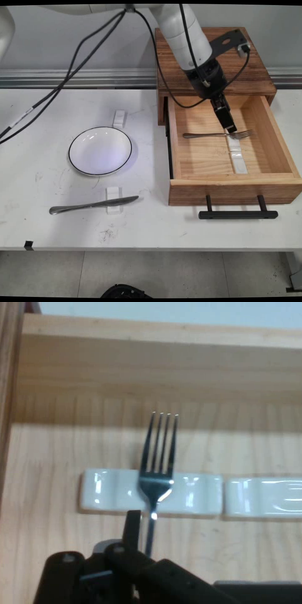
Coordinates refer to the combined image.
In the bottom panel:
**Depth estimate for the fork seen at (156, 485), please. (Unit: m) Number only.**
0.306

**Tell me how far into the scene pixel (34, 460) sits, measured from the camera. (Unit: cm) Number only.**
32.2

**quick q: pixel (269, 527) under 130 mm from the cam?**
no

